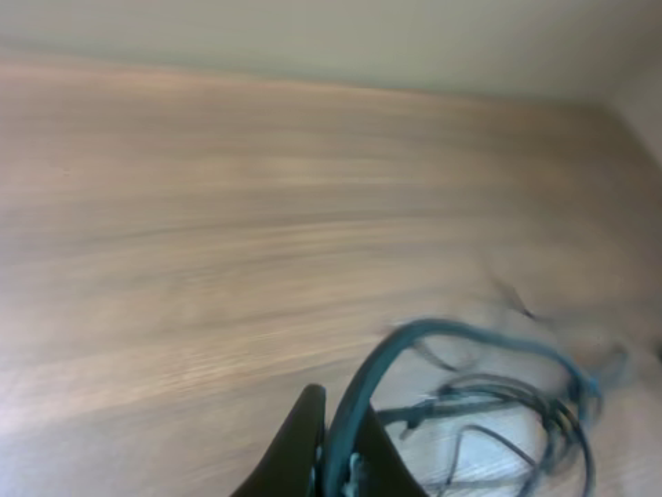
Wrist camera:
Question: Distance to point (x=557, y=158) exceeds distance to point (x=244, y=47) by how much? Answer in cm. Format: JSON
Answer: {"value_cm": 18.6}

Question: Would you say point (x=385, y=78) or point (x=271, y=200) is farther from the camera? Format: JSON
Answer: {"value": "point (x=385, y=78)"}

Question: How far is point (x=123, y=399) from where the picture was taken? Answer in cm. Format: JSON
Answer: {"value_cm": 34.4}

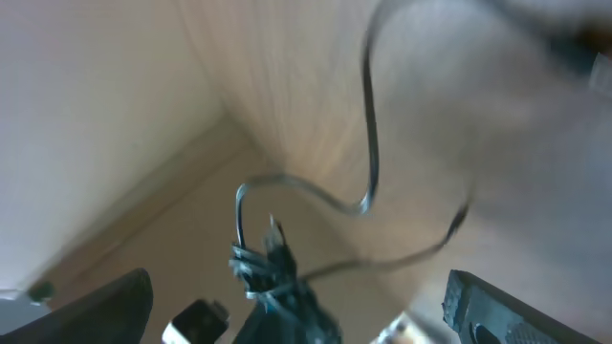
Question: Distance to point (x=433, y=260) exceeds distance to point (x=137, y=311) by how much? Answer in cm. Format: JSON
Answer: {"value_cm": 32.4}

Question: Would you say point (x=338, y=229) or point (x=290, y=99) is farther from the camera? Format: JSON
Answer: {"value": "point (x=338, y=229)"}

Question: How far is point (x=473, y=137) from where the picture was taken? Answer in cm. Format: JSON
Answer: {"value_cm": 19.2}

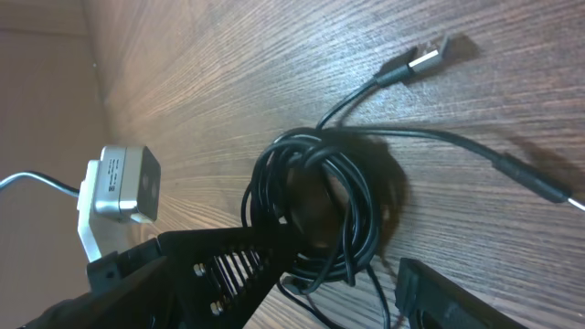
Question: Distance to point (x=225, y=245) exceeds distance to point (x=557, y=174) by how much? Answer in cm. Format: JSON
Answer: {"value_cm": 6.6}

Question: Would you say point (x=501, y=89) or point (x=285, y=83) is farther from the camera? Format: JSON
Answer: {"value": "point (x=285, y=83)"}

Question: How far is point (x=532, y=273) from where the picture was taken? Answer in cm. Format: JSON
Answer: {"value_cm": 10.9}

